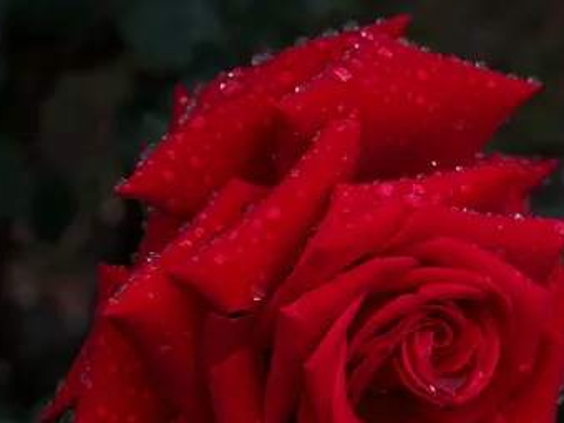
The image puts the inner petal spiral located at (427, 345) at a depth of 0.256 m.
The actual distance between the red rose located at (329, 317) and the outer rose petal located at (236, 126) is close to 0.043 m.
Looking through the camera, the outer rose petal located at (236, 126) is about 0.269 m away.
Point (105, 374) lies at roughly 0.264 m from the camera.
